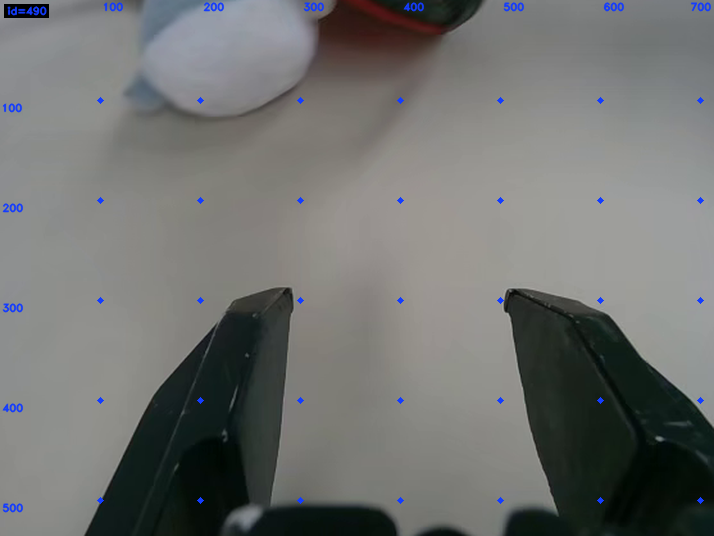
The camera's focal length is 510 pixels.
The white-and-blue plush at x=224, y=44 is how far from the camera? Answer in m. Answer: Its depth is about 0.203 m.
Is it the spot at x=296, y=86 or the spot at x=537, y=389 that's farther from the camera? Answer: The spot at x=296, y=86.
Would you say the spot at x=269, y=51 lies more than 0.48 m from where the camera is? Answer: no
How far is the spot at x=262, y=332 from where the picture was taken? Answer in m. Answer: Its depth is about 0.076 m.
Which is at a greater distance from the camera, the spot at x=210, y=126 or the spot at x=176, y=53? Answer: The more distant is the spot at x=210, y=126.
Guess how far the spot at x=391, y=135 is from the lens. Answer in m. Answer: The depth is 0.223 m.
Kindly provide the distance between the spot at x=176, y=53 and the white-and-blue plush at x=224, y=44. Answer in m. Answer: My estimate is 0.020 m.
